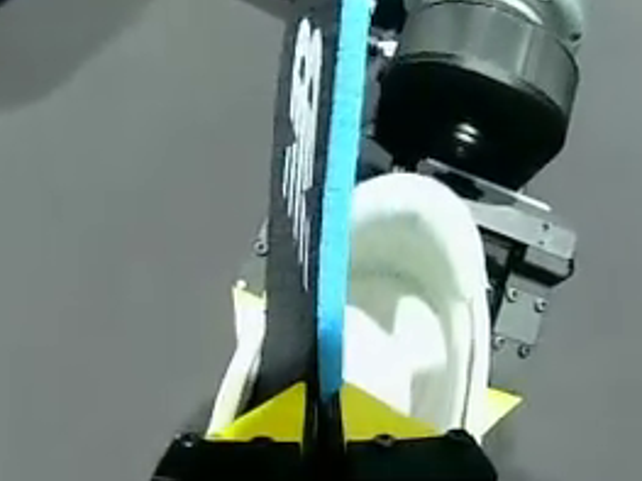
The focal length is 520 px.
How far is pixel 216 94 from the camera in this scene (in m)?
0.30

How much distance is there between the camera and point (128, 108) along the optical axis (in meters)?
0.30

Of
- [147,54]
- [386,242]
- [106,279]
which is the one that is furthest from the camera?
[147,54]

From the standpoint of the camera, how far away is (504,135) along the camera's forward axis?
0.542 feet

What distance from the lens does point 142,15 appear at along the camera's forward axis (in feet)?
1.10

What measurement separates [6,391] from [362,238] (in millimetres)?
212

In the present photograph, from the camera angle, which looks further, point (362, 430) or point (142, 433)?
point (142, 433)

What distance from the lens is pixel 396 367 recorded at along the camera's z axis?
15.3 cm

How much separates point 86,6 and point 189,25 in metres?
0.10

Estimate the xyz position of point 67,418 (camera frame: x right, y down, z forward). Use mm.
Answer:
(-125, 90, 224)

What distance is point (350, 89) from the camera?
10.4cm

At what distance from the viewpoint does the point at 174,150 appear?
0.29 metres

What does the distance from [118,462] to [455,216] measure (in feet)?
0.63

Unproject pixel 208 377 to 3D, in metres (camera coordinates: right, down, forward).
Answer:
(-0.053, 0.065, 0.235)

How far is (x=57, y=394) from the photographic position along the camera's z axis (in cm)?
22.8

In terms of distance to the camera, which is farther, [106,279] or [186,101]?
[186,101]

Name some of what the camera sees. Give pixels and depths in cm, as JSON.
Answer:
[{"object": "insole", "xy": [325, 150], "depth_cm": 10.5}]

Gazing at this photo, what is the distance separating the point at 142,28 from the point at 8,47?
0.12 metres
